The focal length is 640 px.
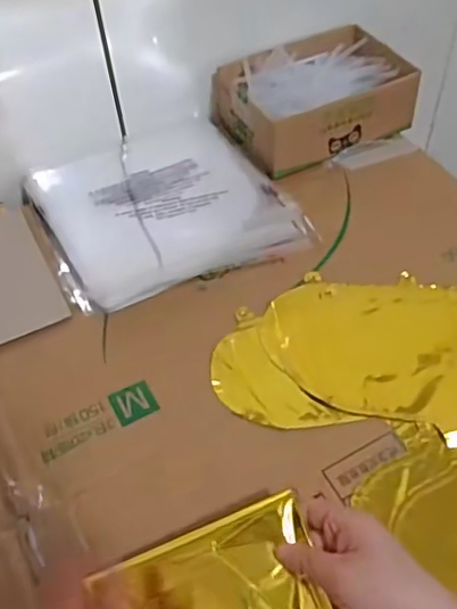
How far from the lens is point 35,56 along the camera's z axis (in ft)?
2.212

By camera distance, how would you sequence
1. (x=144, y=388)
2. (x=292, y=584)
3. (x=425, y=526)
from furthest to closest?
(x=144, y=388)
(x=425, y=526)
(x=292, y=584)

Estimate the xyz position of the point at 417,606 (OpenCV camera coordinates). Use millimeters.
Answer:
(107, 171, 360)

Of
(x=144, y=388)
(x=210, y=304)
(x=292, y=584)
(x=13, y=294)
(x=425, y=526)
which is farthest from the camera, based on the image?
(x=13, y=294)

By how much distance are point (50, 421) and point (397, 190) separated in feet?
1.356

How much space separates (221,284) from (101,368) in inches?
5.41

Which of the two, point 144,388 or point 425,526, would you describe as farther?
point 144,388

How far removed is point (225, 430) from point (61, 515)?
0.446 feet

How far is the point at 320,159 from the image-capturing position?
2.264ft

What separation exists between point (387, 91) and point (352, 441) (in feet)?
1.249

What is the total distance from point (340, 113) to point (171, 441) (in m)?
0.387

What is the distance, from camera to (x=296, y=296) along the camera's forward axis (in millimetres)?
576

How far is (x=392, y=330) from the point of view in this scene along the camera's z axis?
0.539m

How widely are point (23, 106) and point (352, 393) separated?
1.542 feet

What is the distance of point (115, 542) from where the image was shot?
447 millimetres

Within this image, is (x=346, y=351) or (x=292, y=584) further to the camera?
(x=346, y=351)

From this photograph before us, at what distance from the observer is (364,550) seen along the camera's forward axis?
380 millimetres

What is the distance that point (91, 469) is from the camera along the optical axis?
1.579 feet

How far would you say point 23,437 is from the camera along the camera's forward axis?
0.502m

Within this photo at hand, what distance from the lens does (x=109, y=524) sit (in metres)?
0.454

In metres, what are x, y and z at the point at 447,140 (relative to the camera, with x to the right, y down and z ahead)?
(0.534, -0.399, 1.560)

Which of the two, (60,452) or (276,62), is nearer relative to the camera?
(60,452)

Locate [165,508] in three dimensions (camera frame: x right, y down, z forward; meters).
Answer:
(-0.046, 0.149, 0.464)
